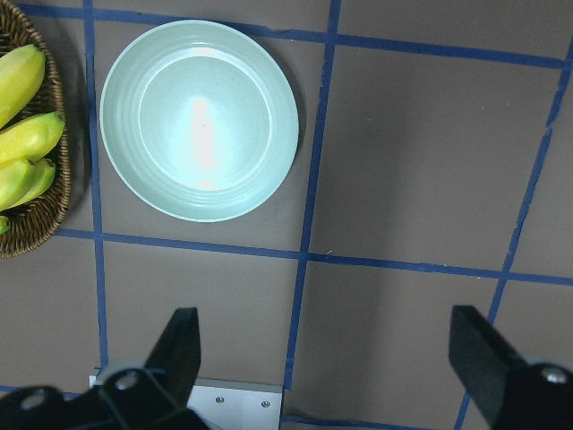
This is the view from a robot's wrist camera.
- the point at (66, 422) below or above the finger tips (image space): below
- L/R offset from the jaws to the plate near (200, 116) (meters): 0.114 to the left
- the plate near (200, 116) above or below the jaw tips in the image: above
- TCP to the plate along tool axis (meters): 0.289
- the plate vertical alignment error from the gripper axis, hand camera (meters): 0.079 up
